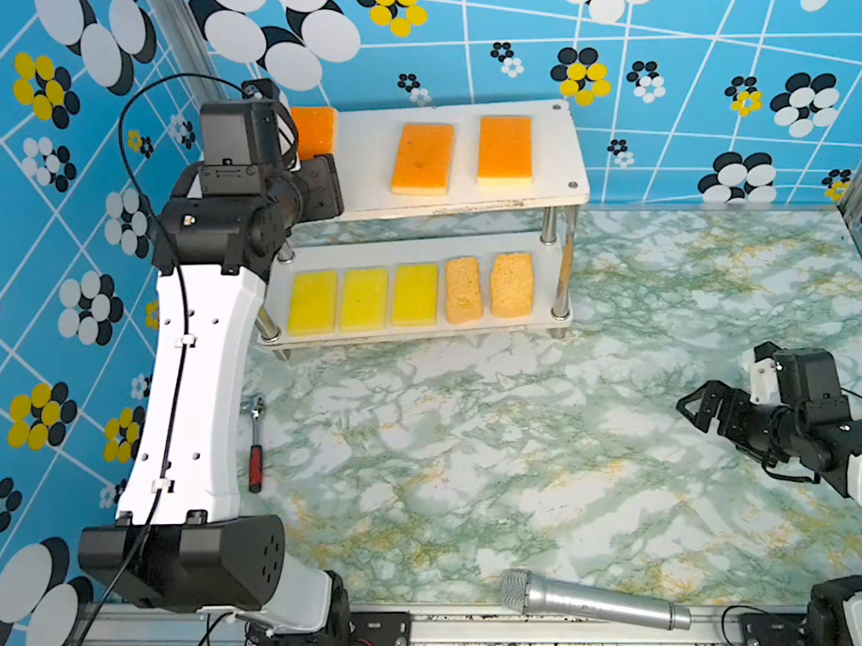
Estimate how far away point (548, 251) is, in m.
1.074
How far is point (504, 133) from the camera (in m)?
0.812
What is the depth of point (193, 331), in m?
0.438
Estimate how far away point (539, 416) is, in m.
0.951
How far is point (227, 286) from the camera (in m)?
0.451
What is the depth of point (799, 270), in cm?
112.7
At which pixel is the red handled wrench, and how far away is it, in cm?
(256, 451), 90.5 cm
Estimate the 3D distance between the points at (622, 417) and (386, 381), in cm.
38.0
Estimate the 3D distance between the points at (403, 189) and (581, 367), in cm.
43.3
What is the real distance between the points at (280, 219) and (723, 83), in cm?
82.6
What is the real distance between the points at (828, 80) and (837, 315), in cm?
40.2
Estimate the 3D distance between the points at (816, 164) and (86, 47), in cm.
118.6
